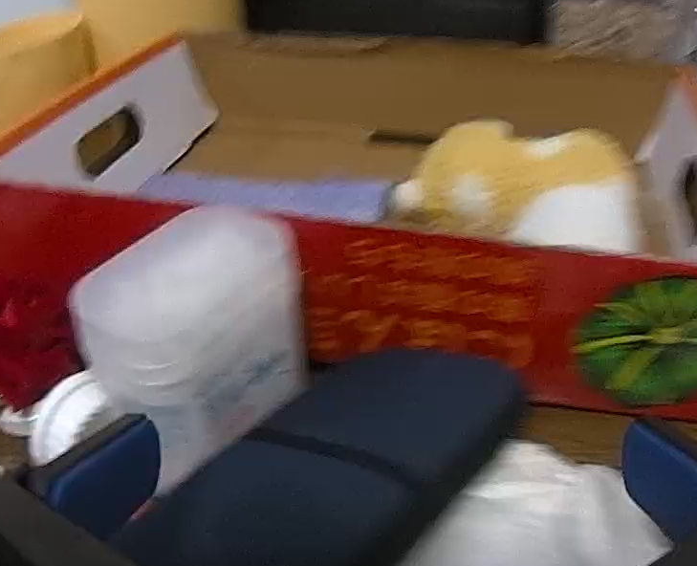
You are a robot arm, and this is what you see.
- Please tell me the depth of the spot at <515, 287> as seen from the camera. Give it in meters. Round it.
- 0.23 m
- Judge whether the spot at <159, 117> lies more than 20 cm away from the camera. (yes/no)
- Yes
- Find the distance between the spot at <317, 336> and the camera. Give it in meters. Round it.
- 0.26 m
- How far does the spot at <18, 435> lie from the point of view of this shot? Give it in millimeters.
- 257 mm
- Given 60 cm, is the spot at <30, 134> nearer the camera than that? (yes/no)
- Yes
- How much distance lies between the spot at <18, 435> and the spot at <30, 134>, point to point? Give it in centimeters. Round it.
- 15 cm
